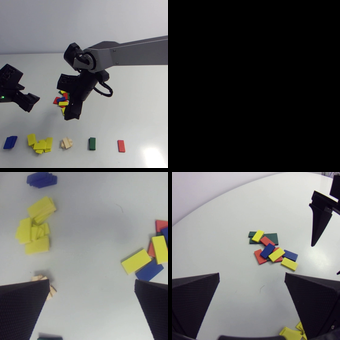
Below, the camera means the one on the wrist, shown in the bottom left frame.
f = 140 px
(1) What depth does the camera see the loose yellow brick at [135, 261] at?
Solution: Close to 0.197 meters.
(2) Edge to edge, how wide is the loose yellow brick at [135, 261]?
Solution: Probably around 0.023 meters.
